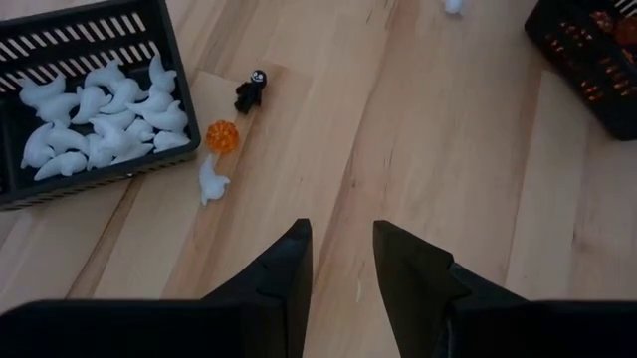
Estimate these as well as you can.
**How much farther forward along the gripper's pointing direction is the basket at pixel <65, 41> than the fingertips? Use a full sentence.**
In the pointing direction, the distance still to close between the jaws and the basket at pixel <65, 41> is 5.3 inches.

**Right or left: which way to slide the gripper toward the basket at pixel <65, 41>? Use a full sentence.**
The lateral correction needed for the basket at pixel <65, 41> is to the left.

